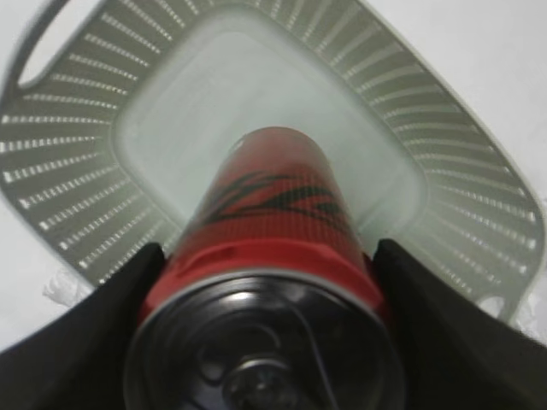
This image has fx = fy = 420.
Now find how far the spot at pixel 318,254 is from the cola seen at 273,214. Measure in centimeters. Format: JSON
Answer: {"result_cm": 1.8}
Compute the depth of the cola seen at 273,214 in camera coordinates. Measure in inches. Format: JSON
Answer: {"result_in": 3.8}
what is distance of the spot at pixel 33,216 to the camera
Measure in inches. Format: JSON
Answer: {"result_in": 7.3}
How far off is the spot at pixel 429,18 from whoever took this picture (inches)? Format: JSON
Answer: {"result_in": 9.0}
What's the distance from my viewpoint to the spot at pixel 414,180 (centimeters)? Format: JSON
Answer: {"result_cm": 24.4}
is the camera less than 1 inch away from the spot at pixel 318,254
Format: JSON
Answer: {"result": false}
